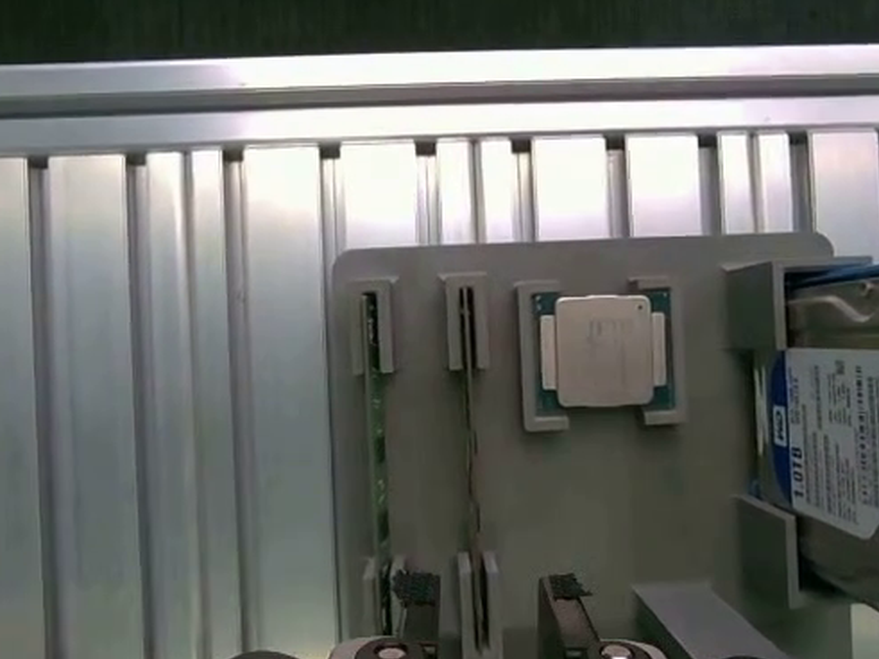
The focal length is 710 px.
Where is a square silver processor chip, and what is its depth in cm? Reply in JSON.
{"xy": [602, 330], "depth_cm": 27.4}
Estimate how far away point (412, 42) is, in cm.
116.1
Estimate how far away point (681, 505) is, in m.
0.288
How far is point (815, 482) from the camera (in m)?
0.242
